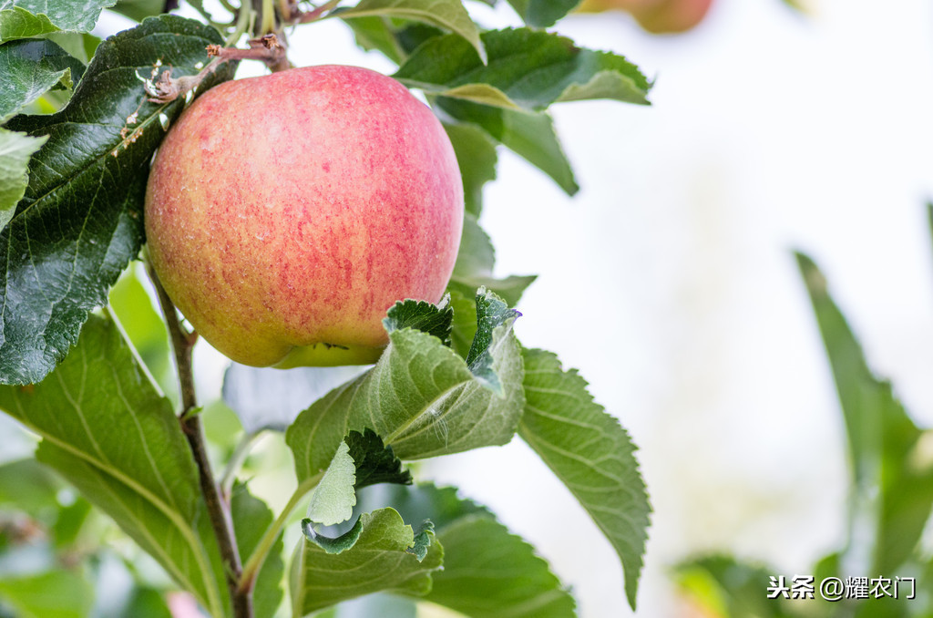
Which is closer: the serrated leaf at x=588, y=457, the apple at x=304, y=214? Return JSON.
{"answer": "apple"}
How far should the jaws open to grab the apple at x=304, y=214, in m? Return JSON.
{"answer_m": 0.070}
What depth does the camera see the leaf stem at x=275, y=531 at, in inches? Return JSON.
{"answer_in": 12.2}
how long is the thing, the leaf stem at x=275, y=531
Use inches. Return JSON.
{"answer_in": 1.4}
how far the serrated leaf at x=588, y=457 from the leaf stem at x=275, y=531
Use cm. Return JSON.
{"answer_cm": 8.2}
